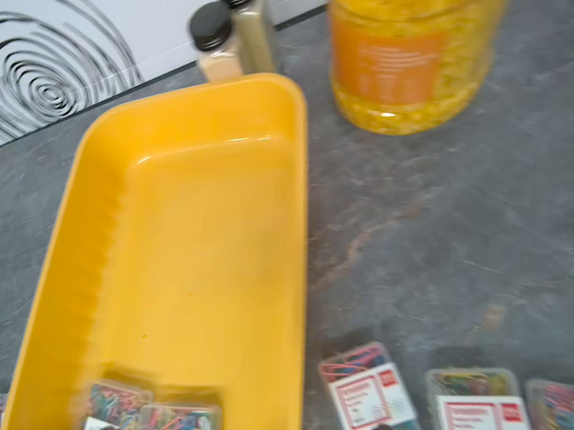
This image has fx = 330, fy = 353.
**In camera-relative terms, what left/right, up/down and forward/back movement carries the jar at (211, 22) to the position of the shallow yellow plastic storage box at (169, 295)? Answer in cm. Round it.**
5 centimetres to the left, 24 centimetres down, 4 centimetres forward

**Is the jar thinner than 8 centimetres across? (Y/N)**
Y

